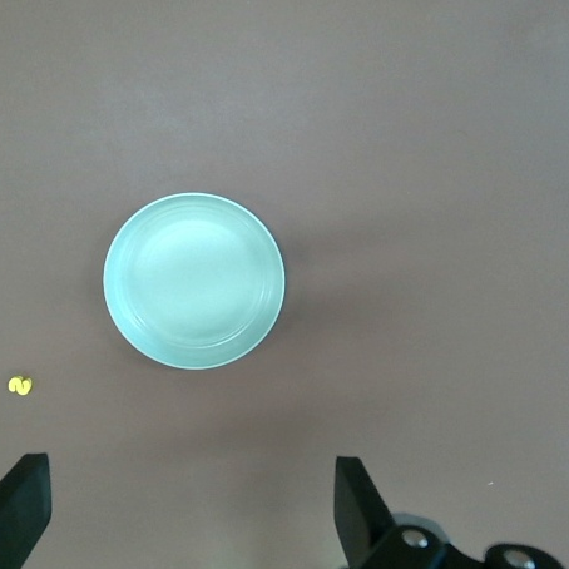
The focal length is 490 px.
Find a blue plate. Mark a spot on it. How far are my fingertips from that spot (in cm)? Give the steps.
Where the fingertips would meet: pixel (197, 469), depth ≈ 16.4 cm
Blue plate: pixel (194, 272), depth ≈ 55.1 cm
Forward = object depth - fingertip depth = 55.1 - 16.4 = 38.7 cm
Right of the fingertips ≈ -2.9 cm
Down from the fingertips ≈ -8.3 cm
Distance = √(forward² + right² + down²) = √(38.7² + (-2.9)² + (-8.3)²) = 39.7 cm
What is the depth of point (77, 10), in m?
0.49
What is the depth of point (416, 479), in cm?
62.3
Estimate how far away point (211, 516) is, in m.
0.63
